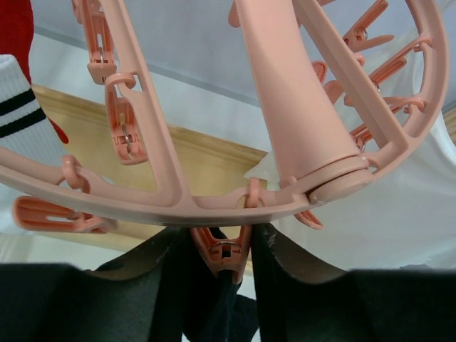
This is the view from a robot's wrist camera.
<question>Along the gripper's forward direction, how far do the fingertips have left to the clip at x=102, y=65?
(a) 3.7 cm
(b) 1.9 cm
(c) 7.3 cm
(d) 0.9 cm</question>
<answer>(c) 7.3 cm</answer>
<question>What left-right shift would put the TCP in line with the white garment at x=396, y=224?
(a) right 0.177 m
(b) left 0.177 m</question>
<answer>(a) right 0.177 m</answer>
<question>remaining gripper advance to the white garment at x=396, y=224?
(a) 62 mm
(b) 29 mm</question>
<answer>(a) 62 mm</answer>
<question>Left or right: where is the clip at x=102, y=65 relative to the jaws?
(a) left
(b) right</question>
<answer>(a) left</answer>
